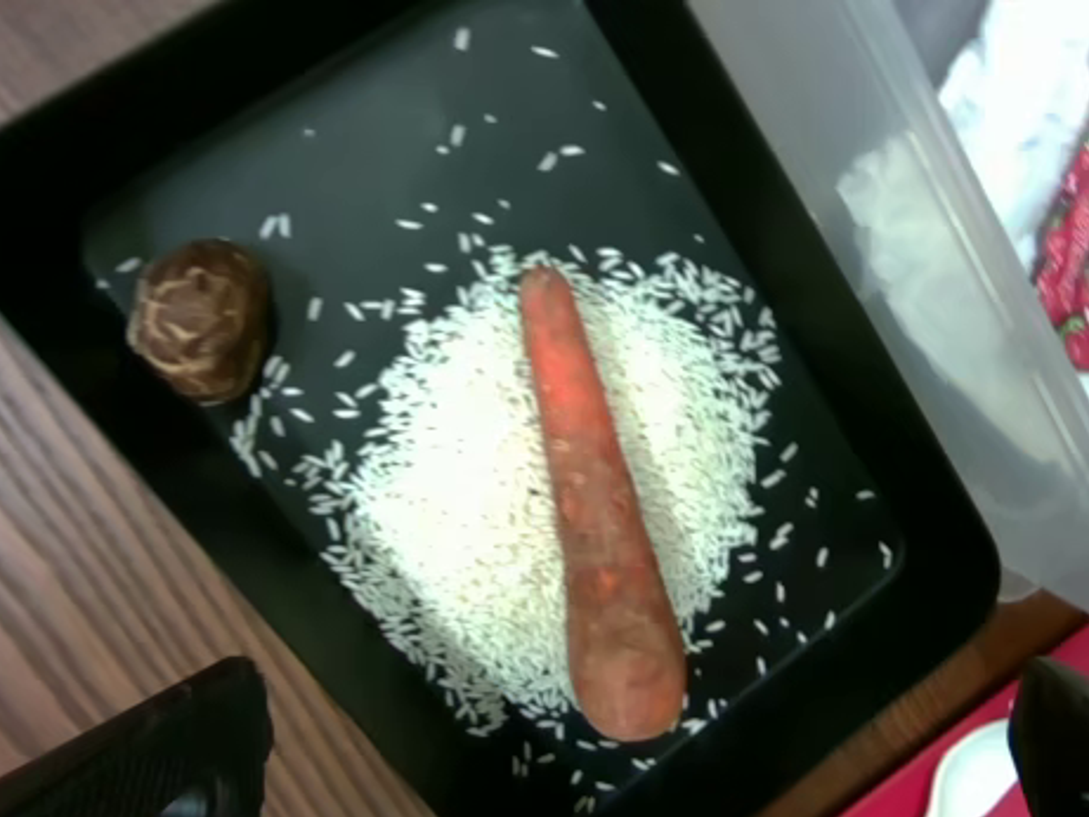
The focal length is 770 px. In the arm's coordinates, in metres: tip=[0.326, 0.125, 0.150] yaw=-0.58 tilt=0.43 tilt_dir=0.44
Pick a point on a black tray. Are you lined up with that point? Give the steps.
Black tray: pixel (69, 192)
Going straight down, the gripper lands at: (529, 489)
Offset right in the image ~ -0.121 m
Offset up in the image ~ 0.084 m
Image right, in the arm's axes = (cos(yaw), sin(yaw)) = (cos(-0.58), sin(-0.58)) = (0.836, -0.548)
Image up, in the arm's axes = (-sin(yaw), cos(yaw)) = (0.548, 0.836)
Move = offset right * image right + offset up * image up = -0.121 * (0.836, -0.548) + 0.084 * (0.548, 0.836) = (-0.055, 0.137) m
New position = tip + move = (0.326, 0.125) + (-0.055, 0.137) = (0.271, 0.262) m
Distance to move = sqrt((-0.055)**2 + 0.137**2) = 0.148 m
Lined up (within 0.02 m)? 0.148 >= 0.02, so no
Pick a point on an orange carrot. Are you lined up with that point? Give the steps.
Orange carrot: pixel (627, 657)
Going straight down, the gripper lands at: (529, 489)
Offset right in the image ~ 0.026 m
Offset up in the image ~ -0.047 m
Image right, in the arm's axes = (cos(yaw), sin(yaw)) = (cos(-0.58), sin(-0.58)) = (0.836, -0.548)
Image up, in the arm's axes = (-sin(yaw), cos(yaw)) = (0.548, 0.836)
Move = offset right * image right + offset up * image up = 0.026 * (0.836, -0.548) + (-0.047) * (0.548, 0.836) = (-0.004, -0.054) m
New position = tip + move = (0.326, 0.125) + (-0.004, -0.054) = (0.322, 0.071) m
Distance to move = sqrt((-0.004)**2 + (-0.054)**2) = 0.054 m
Lined up (within 0.02 m)? 0.054 >= 0.02, so no
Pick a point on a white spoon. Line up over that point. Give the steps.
White spoon: pixel (979, 775)
Going straight down, the gripper lands at: (529, 489)
Offset right in the image ~ 0.173 m
Offset up in the image ~ -0.118 m
Image right, in the arm's axes = (cos(yaw), sin(yaw)) = (cos(-0.58), sin(-0.58)) = (0.836, -0.548)
Image up, in the arm's axes = (-sin(yaw), cos(yaw)) = (0.548, 0.836)
Move = offset right * image right + offset up * image up = 0.173 * (0.836, -0.548) + (-0.118) * (0.548, 0.836) = (0.080, -0.193) m
New position = tip + move = (0.326, 0.125) + (0.080, -0.193) = (0.406, -0.068) m
Distance to move = sqrt(0.080**2 + (-0.193)**2) = 0.209 m
Lined up before the move (within 0.02 m)? 0.209 >= 0.02, so no
